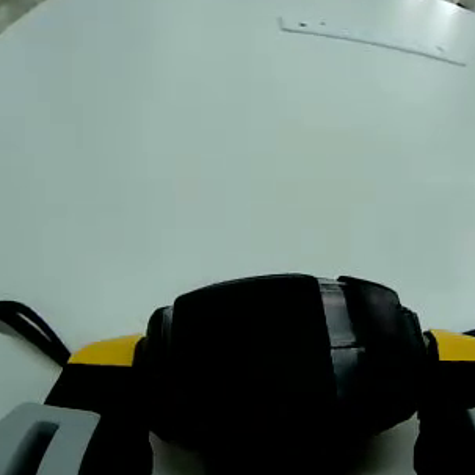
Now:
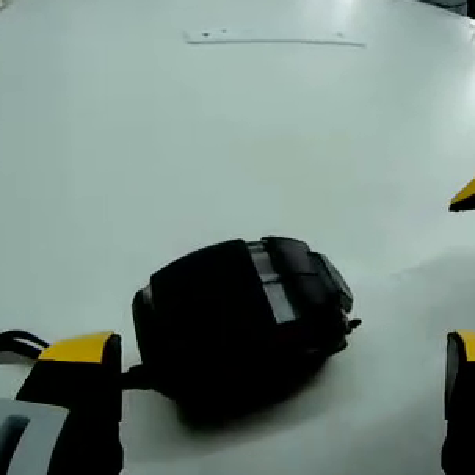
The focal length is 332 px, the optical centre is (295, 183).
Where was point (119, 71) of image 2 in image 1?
[203, 47]
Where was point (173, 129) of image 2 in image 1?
[250, 116]
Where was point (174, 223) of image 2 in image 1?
[231, 220]
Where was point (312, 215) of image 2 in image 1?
[388, 242]
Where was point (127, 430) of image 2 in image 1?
hidden
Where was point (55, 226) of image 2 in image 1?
[98, 195]
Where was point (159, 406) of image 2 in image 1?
hidden
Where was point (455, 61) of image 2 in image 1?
out of view
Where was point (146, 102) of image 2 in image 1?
[226, 83]
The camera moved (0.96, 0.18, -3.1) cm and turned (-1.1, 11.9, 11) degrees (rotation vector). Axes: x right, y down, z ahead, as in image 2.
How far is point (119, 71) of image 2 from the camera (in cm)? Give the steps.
Same point in image 1: (203, 47)
Lens distortion: too large to triangulate
Depth ≈ 35.3 cm
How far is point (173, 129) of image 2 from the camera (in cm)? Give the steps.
Same point in image 1: (250, 116)
Lens distortion: too large to triangulate
Depth ≈ 29.0 cm
